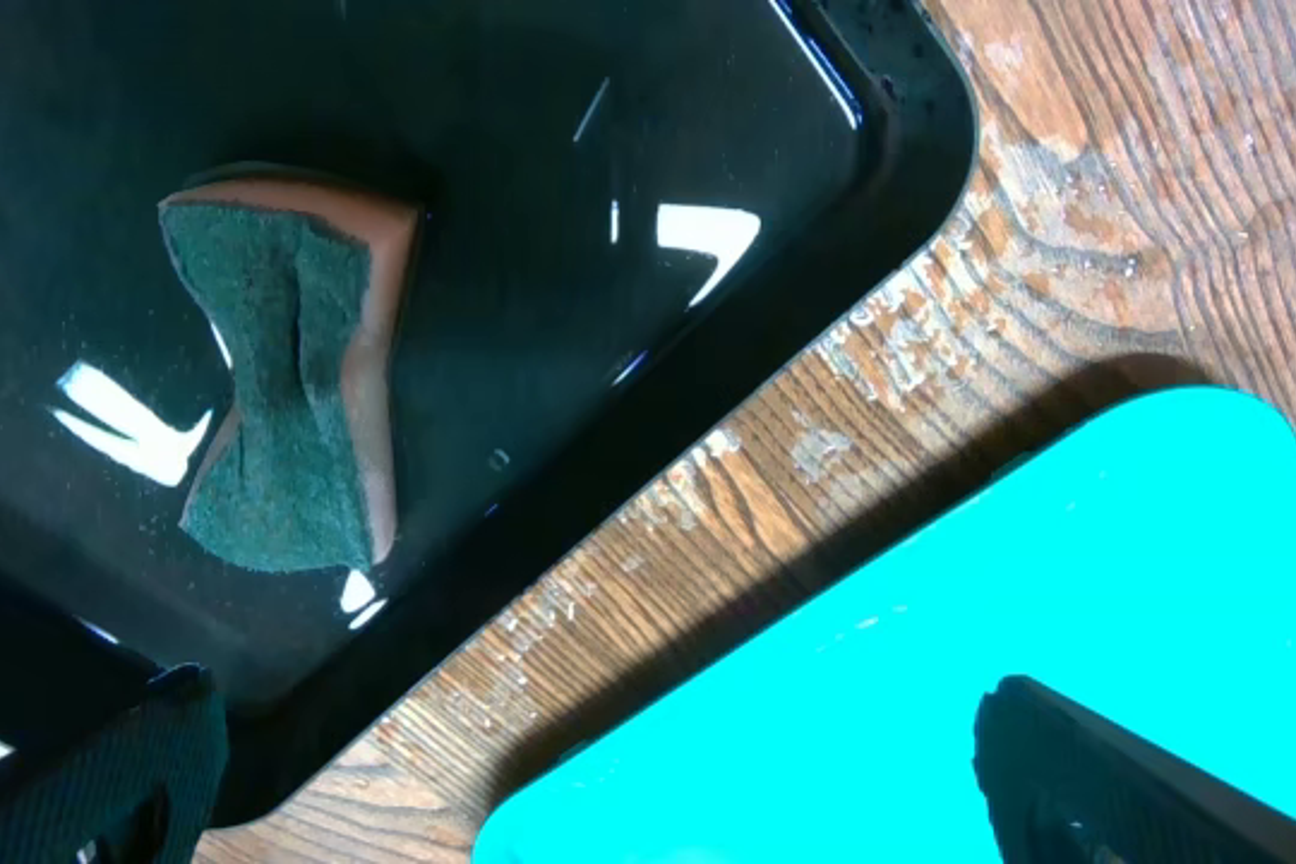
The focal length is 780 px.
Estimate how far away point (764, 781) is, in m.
0.285
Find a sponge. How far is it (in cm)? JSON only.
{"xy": [289, 250], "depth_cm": 16.1}
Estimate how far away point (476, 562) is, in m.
0.220
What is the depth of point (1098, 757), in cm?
7.4
